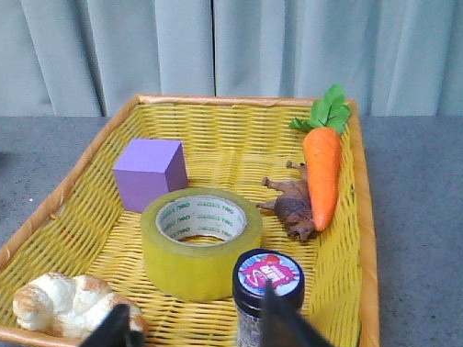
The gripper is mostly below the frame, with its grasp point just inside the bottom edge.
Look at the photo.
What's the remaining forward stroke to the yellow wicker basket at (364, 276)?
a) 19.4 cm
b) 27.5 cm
a

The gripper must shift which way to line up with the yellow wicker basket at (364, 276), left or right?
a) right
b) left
a

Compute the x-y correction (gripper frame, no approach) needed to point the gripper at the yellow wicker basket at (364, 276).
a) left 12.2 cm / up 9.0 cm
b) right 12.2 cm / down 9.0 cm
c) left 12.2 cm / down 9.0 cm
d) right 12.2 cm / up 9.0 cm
b

